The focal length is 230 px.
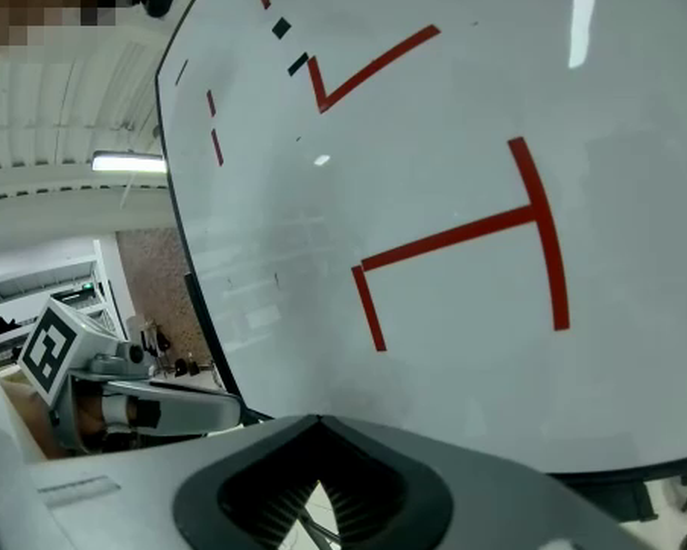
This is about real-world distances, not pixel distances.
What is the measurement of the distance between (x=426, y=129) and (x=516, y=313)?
13.8 cm

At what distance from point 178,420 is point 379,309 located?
178 mm

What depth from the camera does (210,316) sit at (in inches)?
16.38

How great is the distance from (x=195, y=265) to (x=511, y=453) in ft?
1.78

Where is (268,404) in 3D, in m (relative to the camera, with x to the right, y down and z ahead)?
(-0.131, 0.229, 0.353)

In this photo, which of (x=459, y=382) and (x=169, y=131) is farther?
(x=169, y=131)

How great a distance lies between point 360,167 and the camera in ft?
0.59

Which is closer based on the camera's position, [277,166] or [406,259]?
[406,259]

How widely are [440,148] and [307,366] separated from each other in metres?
0.26

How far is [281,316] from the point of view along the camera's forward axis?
10.83 inches

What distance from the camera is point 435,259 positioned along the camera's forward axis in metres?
0.16

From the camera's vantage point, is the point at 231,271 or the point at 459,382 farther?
the point at 231,271

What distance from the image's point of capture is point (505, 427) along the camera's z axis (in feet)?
0.48

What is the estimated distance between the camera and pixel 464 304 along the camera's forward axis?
0.16m

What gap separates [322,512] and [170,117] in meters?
1.50

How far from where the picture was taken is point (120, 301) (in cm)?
392.9

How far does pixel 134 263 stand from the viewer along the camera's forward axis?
426.2 centimetres

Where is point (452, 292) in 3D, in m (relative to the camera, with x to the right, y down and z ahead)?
(0.079, 0.012, 0.159)

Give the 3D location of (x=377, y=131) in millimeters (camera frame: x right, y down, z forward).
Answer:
(27, -111, 165)

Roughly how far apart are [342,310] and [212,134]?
321 mm

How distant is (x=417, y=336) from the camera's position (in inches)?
7.10

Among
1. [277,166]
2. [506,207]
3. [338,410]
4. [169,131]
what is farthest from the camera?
[169,131]

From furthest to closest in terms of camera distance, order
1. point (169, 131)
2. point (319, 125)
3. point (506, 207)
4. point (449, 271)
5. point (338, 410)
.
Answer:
point (169, 131) > point (338, 410) > point (319, 125) > point (449, 271) > point (506, 207)
